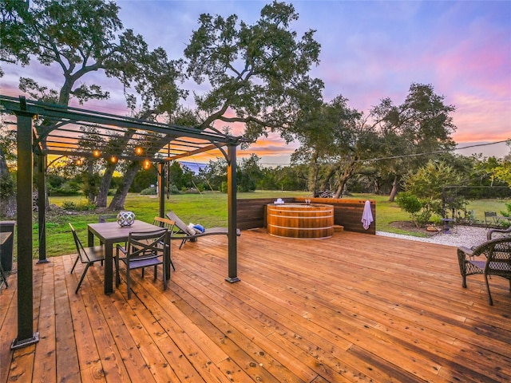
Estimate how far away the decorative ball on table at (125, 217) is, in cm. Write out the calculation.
Edge pixels: (116, 218), (134, 218)
Physical span ≈ 31.3 cm
Span in pixels = 134 - 116 = 18 px
Focal length ≈ 240 px
Distance from the camera = focal length · physical span / span in pixels = 240 · 31.3 / 18 = 417.3 cm
